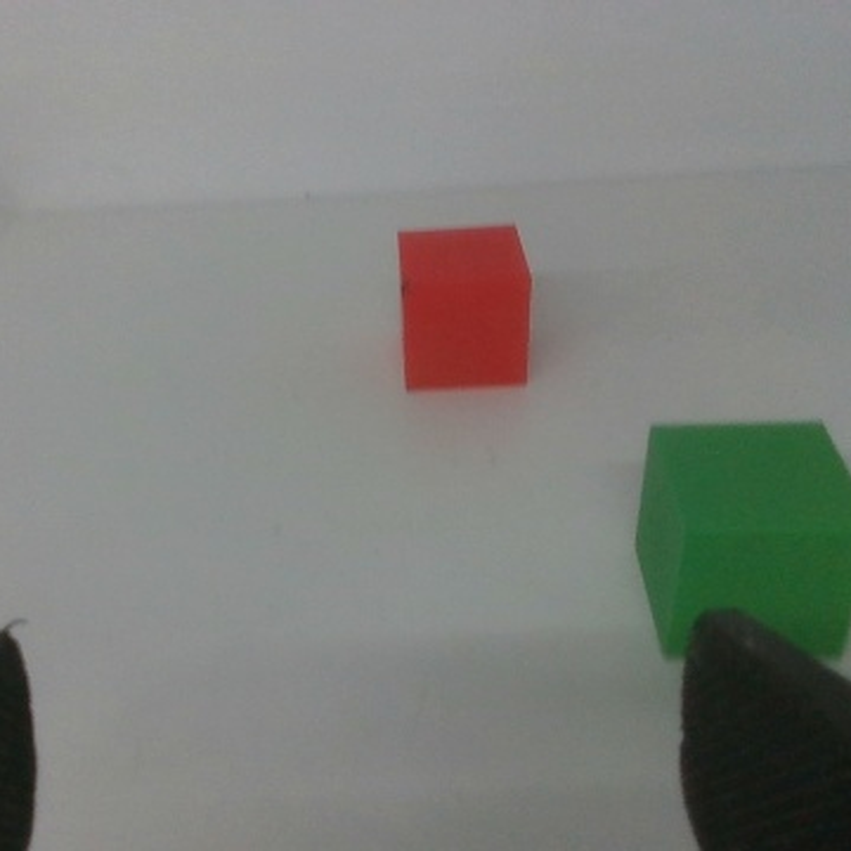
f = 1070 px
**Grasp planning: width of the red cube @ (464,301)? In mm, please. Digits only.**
50

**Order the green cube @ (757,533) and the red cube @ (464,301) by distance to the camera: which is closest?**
green cube

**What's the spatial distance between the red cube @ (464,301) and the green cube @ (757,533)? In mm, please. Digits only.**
164

